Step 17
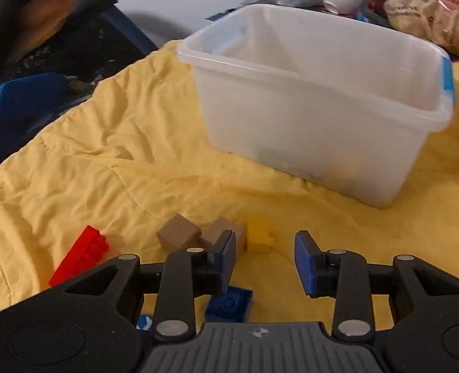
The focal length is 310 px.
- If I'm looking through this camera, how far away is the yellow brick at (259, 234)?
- 10.6 in
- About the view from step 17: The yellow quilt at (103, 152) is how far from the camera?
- 14.6 in
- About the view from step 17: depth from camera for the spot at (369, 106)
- 8.3 in
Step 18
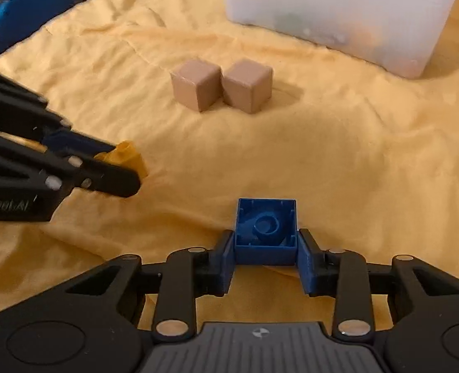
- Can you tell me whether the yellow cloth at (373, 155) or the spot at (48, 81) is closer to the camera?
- the yellow cloth at (373, 155)
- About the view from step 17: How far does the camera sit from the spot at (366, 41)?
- 12.7 in
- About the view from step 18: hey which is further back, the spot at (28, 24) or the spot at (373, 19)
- the spot at (28, 24)
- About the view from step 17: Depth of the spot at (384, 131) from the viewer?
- 9.1 in
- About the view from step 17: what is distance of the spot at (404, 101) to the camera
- 13.4 in
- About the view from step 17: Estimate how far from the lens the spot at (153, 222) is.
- 11.9 in
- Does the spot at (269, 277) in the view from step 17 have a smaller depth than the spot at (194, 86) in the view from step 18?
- nope
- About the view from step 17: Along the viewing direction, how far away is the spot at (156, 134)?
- 15.9 in
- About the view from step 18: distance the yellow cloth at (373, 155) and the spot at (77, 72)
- 11.1 in
